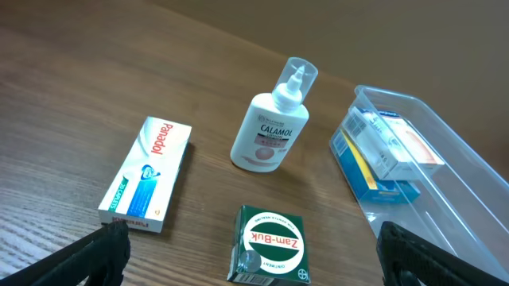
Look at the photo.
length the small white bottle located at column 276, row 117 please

0.138 m

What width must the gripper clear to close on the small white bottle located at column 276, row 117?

0.059 m

